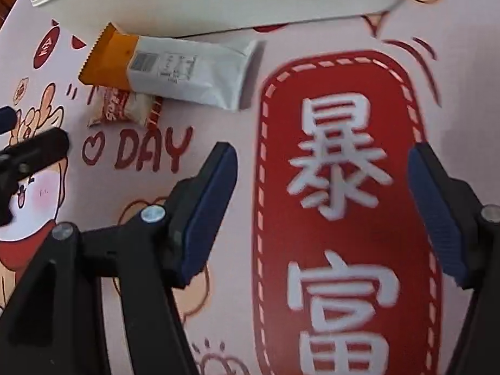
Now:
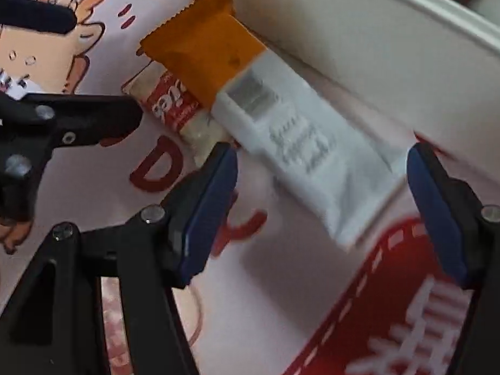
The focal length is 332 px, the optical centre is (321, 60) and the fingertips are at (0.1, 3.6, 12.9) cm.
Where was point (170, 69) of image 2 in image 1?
[104, 85]
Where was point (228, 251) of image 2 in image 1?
[181, 163]
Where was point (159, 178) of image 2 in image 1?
[129, 155]
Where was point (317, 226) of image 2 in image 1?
[219, 111]
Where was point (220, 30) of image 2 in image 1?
[115, 43]
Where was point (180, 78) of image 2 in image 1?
[112, 86]
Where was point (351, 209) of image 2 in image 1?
[228, 87]
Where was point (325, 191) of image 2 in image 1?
[203, 83]
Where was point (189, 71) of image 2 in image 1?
[112, 75]
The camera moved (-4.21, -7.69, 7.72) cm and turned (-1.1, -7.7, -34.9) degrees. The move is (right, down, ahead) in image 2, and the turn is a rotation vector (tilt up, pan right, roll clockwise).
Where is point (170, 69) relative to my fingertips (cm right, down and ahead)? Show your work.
In image 1: (104, 85)
Lens distortion: too large to triangulate
Depth ≈ 14.2 cm
Right of the camera ≈ -7.0 cm
Down from the camera ≈ 0.4 cm
From the fingertips = (right, down, depth) - fingertips = (-7.0, 0.4, 14.2) - (0.1, 3.6, 12.9) = (-7.1, -3.2, 1.3) cm
Would closing now pinch that exact spot? no
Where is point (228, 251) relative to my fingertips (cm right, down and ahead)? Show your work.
In image 1: (181, 163)
Lens distortion: too large to triangulate
Depth ≈ 12.4 cm
Right of the camera ≈ -4.1 cm
Down from the camera ≈ 8.3 cm
From the fingertips = (right, down, depth) - fingertips = (-4.1, 8.3, 12.4) - (0.1, 3.6, 12.9) = (-4.2, 4.7, -0.5) cm
Would closing now pinch that exact spot? no
